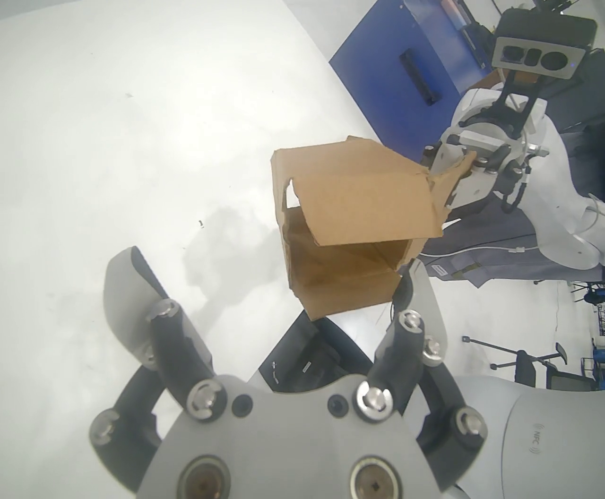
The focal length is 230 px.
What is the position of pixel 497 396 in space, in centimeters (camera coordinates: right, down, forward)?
(31.1, 22.6, 31.9)

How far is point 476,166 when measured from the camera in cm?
19.0

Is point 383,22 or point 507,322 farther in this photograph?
point 507,322

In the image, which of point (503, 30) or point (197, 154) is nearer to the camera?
point (503, 30)

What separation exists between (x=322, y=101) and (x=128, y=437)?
607 mm

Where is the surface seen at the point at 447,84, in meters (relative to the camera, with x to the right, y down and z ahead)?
(0.360, -0.385, 0.500)

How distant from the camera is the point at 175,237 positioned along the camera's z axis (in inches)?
12.02

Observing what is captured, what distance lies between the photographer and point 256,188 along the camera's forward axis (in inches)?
15.09

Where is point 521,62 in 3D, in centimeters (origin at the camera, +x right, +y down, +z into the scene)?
(18.2, -15.0, 15.7)

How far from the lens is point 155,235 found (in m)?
0.29

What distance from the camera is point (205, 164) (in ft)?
1.14

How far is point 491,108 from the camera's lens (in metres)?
0.23

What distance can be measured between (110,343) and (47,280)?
97 millimetres

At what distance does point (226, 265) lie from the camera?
33.2 cm

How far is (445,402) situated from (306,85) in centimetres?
59.7

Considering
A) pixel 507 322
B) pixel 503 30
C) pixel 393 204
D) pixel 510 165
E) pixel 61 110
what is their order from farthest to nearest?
pixel 507 322
pixel 61 110
pixel 510 165
pixel 503 30
pixel 393 204

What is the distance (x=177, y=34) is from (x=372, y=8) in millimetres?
453

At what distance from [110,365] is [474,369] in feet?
8.52

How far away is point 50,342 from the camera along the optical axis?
0.22 metres

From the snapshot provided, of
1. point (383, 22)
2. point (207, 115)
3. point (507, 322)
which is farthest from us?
point (507, 322)

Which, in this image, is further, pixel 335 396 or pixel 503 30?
pixel 503 30

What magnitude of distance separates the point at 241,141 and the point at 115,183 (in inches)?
8.00

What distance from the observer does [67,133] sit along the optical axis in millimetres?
264
